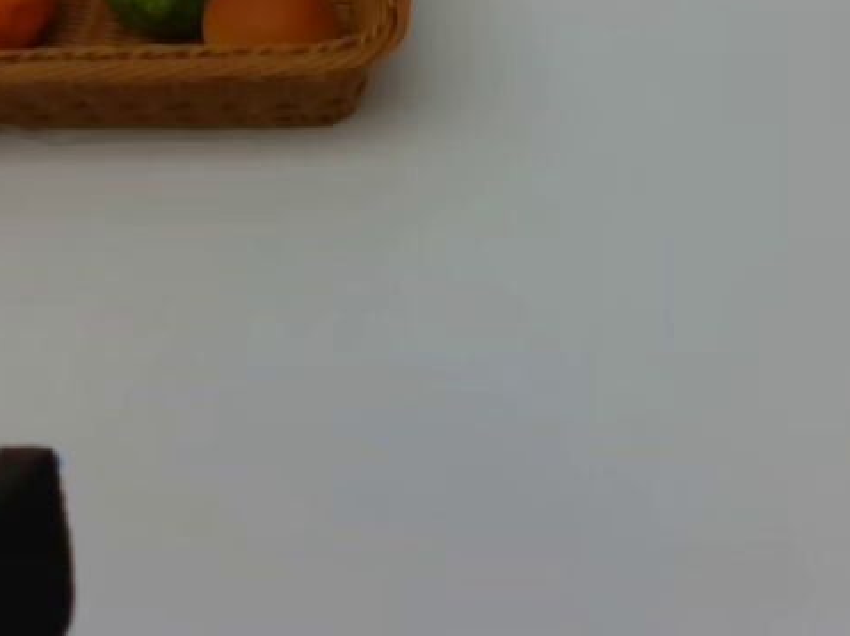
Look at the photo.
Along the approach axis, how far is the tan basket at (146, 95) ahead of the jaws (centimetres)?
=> 40.5 centimetres.
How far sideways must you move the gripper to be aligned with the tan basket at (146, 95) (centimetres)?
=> Left: 14.7 centimetres.
